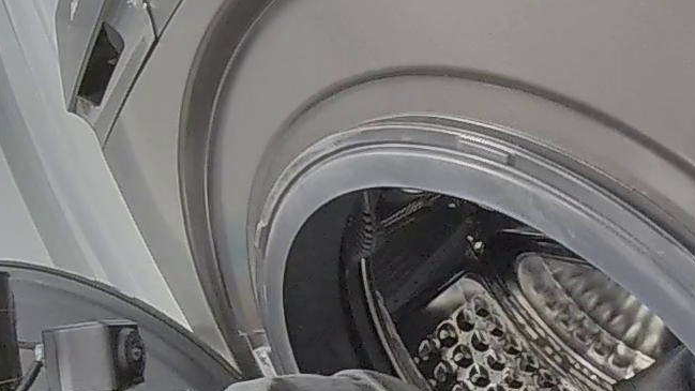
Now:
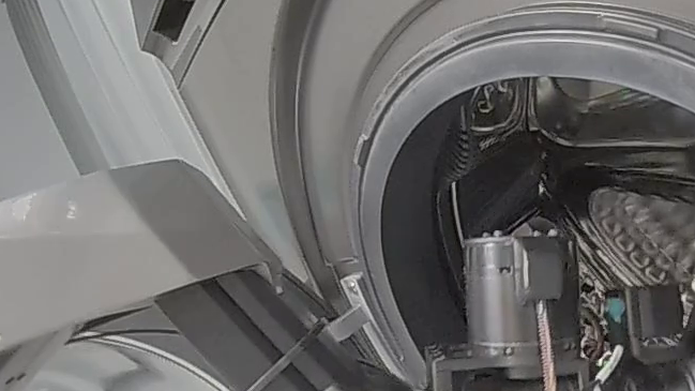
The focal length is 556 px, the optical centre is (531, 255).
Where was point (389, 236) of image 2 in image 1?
[292, 312]
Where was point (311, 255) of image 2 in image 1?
[222, 324]
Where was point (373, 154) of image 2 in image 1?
[271, 239]
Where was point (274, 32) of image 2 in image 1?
[182, 112]
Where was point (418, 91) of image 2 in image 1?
[305, 188]
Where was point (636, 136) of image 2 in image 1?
hidden
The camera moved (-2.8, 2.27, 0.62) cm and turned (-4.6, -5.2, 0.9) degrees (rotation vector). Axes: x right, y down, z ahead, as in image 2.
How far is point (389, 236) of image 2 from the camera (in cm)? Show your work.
Match in image 1: (292, 312)
Lens distortion: too large to triangulate
Depth ~ 31.0 cm
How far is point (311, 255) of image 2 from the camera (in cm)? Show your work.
Match in image 1: (222, 324)
Lens distortion: too large to triangulate
Depth ~ 38.0 cm
